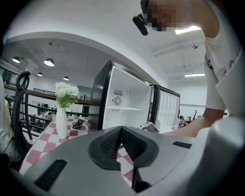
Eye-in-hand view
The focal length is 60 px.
front-most of the fridge @ (126, 103), pixel (143, 102) - Pixel (143, 102).
pixel (117, 72) distance to camera - 0.29 meters.
viewer distance to pixel (95, 62) - 2.61 meters.
measured depth of pixel (138, 97) - 0.54 meters.
line length the fridge @ (126, 103) to pixel (95, 62) - 3.15 meters.
